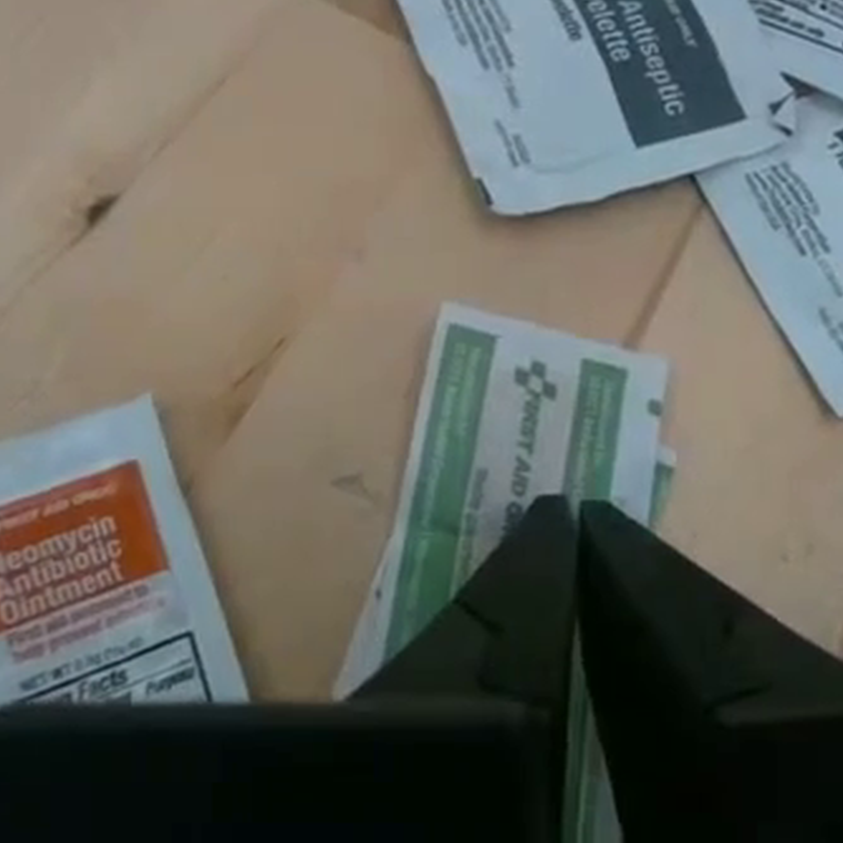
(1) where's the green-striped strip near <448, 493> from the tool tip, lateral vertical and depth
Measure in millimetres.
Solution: left by 17 millimetres, up by 3 millimetres, forward by 5 millimetres
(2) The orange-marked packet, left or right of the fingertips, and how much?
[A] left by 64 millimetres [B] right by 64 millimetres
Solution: [A]
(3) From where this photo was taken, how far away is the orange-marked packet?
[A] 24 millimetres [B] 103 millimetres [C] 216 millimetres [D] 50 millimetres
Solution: [B]
